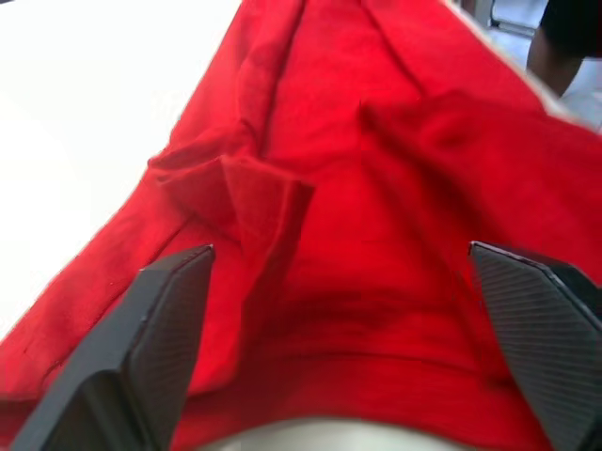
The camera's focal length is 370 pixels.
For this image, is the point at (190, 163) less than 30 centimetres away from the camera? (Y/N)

Y

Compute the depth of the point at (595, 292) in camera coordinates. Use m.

Close to 0.065 metres.

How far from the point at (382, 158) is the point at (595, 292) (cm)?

About 10.3 centimetres.

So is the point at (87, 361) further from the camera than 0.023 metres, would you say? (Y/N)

Y

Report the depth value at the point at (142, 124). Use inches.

It's about 10.5 inches away.

